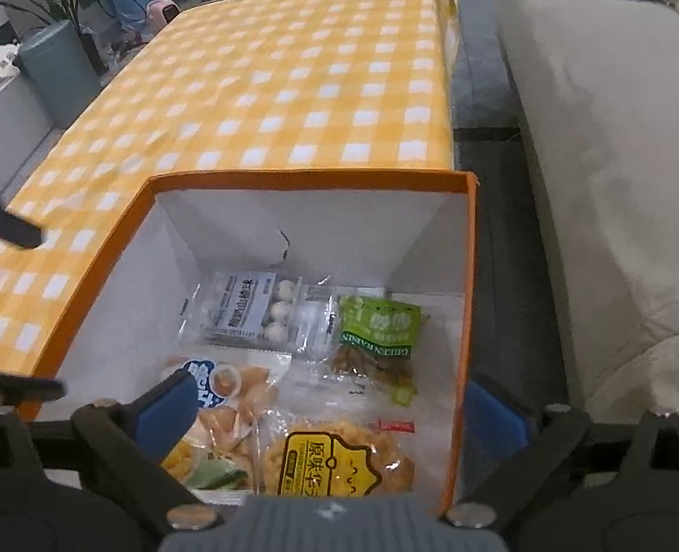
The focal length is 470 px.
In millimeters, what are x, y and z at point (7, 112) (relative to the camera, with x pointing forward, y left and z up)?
(1407, 1261, 616)

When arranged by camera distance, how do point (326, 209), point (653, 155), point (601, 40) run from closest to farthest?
point (326, 209) < point (653, 155) < point (601, 40)

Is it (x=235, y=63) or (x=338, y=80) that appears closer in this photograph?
(x=338, y=80)

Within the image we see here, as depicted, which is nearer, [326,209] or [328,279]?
[326,209]

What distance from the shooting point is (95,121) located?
2.131 ft

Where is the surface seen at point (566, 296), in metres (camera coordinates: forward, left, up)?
(0.514, -0.266, -0.025)

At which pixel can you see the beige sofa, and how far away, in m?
[658,169], 0.396 m

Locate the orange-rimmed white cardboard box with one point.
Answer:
[458, 296]

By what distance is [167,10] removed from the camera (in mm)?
1737

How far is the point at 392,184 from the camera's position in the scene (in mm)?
263

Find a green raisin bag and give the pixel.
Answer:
[382,341]

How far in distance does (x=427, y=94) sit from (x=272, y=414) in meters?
0.395

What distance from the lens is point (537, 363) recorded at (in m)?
0.753

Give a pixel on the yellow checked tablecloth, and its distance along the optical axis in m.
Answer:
(289,74), 0.599 m

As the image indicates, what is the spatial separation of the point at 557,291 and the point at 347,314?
1.265 feet

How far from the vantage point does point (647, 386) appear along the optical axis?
31.4 centimetres

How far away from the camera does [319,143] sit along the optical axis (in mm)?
482

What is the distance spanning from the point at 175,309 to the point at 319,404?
0.136 meters

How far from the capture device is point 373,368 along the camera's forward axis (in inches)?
11.00

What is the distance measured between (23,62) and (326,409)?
184.4 centimetres

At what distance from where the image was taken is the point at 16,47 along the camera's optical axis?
1.412m
